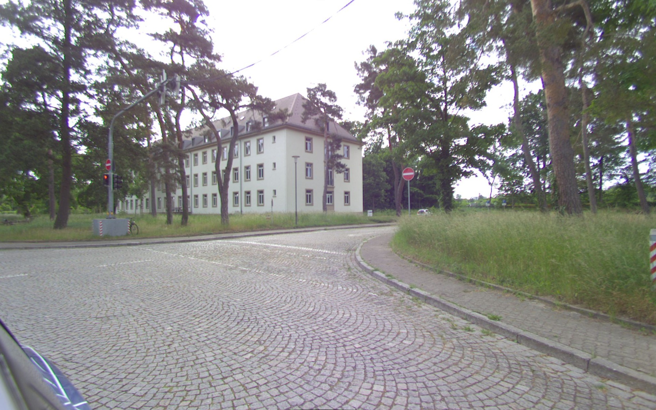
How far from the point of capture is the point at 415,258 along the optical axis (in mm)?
9373

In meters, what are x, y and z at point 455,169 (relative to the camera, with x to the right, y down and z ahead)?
(7.17, -1.79, 18.50)

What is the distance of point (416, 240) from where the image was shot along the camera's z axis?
1084cm

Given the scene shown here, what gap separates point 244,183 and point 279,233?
28239mm

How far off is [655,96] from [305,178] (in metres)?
39.7

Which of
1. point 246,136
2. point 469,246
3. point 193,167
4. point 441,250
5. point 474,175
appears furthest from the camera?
point 193,167

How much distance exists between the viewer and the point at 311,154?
4678cm

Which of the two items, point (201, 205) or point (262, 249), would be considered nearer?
point (262, 249)

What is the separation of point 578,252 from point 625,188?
3528 inches

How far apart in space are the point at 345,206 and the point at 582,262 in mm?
46889

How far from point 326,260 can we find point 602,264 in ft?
22.9

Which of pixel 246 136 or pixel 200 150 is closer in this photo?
pixel 246 136

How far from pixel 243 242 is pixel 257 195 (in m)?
31.4

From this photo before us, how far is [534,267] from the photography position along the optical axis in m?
6.38

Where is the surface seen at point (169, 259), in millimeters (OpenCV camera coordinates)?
(-4797, 1697, 10688)

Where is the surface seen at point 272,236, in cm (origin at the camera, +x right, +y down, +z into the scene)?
(-297, 184, 1987)

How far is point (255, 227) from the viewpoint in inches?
956

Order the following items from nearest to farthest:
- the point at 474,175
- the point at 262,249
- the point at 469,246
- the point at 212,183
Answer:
the point at 469,246
the point at 262,249
the point at 474,175
the point at 212,183

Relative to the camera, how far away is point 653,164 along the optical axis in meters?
74.1

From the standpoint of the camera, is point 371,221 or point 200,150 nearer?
point 371,221

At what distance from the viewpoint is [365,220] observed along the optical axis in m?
33.9

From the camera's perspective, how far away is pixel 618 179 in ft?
245

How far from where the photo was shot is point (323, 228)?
2688 centimetres
